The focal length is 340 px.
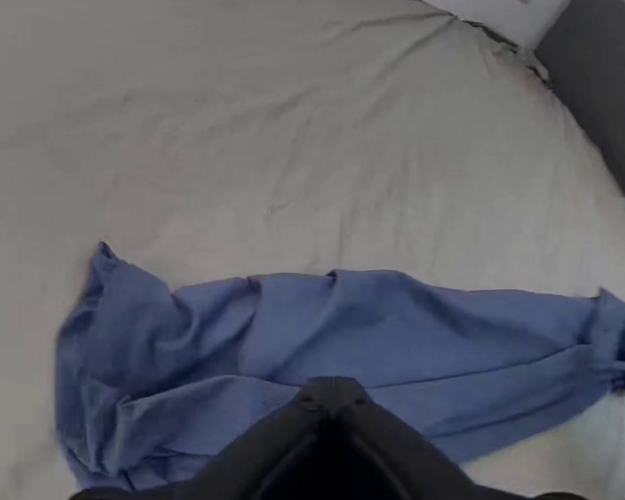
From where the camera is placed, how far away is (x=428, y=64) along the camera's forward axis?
57.2cm

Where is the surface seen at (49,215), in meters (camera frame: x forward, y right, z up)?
(0.208, -0.203, 0.024)

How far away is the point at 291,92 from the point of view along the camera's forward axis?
372mm

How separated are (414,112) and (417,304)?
308 millimetres

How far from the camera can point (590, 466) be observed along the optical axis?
0.243 m

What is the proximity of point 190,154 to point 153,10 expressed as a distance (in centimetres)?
33.2

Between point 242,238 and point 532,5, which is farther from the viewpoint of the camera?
point 532,5

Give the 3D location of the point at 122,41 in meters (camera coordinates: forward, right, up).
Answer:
(0.334, -0.251, 0.264)

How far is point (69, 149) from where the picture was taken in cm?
24.1

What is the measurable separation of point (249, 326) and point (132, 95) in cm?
26.4

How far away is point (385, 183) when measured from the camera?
1.118ft

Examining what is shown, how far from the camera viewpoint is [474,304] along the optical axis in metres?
0.281

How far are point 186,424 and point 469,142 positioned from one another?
499 millimetres

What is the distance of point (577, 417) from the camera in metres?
0.269

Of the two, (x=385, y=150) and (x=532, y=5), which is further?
(x=532, y=5)

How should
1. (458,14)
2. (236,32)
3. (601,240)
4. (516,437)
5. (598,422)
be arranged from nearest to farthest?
(516,437), (598,422), (236,32), (601,240), (458,14)

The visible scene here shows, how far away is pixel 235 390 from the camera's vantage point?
0.628ft

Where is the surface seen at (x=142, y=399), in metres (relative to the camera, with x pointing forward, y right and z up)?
(0.171, -0.101, -0.089)

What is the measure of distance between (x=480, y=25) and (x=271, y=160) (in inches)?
52.62

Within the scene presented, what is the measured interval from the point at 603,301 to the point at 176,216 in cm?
53.2

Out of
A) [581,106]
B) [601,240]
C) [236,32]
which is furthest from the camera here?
[581,106]

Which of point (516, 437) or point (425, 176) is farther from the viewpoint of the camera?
point (425, 176)

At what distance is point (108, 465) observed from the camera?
14.8 centimetres
